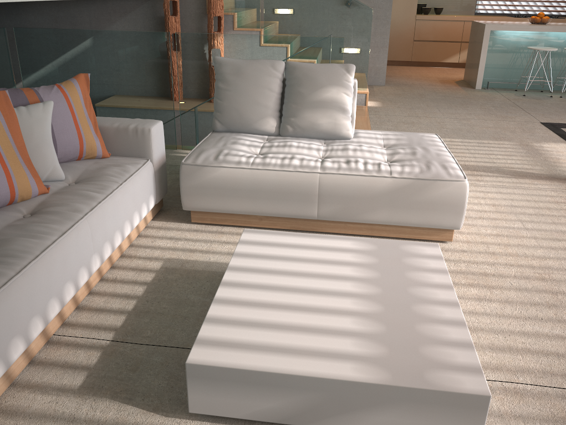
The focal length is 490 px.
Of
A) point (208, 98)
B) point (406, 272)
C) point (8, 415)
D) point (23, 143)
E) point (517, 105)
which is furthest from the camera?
point (517, 105)

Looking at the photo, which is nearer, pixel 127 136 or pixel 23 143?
pixel 23 143

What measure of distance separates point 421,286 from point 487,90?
582cm

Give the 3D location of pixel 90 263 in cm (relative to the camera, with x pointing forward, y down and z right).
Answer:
(216, 22, -84)

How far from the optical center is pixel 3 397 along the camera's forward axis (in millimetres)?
1730

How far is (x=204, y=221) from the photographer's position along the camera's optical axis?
290cm

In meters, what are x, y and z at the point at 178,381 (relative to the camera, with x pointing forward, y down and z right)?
(1.81, 0.60, -0.37)

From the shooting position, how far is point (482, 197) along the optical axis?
3371 mm

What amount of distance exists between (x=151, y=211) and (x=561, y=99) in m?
5.85

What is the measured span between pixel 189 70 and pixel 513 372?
3100 millimetres

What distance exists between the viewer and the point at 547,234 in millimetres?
2888

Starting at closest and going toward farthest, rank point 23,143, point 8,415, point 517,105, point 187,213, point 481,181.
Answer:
point 8,415
point 23,143
point 187,213
point 481,181
point 517,105

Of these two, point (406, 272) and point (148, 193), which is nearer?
point (406, 272)

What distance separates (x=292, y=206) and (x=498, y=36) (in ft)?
18.3

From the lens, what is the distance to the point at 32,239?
6.15 feet

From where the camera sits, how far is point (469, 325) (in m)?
2.12

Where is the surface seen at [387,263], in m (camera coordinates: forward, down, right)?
(2.09, 0.21, 0.44)

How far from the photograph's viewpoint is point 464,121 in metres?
5.25

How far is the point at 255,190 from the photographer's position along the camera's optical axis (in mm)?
2727

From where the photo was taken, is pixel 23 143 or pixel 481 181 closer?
pixel 23 143

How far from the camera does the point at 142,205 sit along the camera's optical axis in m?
2.67

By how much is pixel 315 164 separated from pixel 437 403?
1.51m

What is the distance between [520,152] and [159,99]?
3152 mm
